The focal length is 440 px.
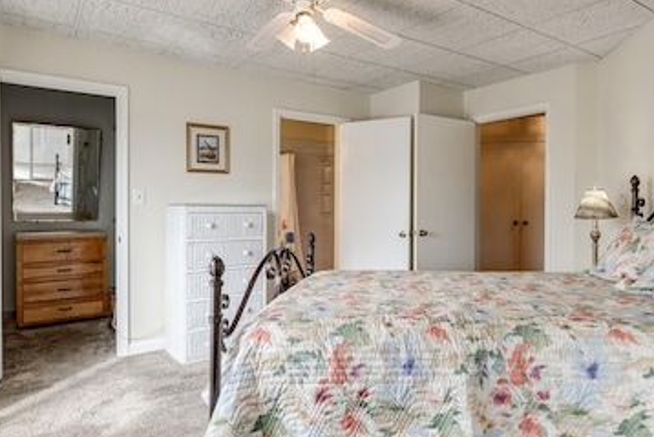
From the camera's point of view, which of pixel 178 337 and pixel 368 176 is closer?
pixel 178 337

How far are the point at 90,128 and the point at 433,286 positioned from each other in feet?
14.3

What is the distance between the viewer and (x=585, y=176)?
339cm

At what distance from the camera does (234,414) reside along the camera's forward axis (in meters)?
1.41

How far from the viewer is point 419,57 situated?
3.47 metres

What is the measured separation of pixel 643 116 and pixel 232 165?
10.3 feet

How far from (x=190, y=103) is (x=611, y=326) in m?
3.44

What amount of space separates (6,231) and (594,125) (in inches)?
218

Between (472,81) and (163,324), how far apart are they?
346cm

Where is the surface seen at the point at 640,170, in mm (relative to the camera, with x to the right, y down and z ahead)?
(2054, -312, 2746)

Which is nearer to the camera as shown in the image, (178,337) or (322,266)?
(178,337)

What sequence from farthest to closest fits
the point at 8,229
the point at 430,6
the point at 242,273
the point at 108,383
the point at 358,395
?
the point at 8,229, the point at 242,273, the point at 108,383, the point at 430,6, the point at 358,395

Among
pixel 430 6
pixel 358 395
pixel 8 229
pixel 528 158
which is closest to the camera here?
pixel 358 395

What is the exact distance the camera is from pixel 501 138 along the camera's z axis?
565cm

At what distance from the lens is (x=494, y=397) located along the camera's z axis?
4.50 ft

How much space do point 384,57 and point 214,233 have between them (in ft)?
6.30

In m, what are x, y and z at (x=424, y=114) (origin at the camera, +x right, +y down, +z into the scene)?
(0.94, -0.99, 4.12)

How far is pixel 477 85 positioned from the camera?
13.7 feet

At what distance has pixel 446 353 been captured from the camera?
1399 mm

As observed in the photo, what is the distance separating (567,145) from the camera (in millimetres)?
3475

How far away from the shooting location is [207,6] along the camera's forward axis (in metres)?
2.71

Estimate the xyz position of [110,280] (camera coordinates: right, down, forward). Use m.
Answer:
(-2.30, 0.66, 4.99)
